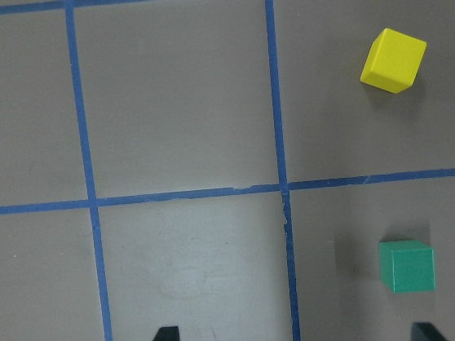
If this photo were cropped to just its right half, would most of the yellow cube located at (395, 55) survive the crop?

yes

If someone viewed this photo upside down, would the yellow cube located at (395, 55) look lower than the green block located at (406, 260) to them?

yes

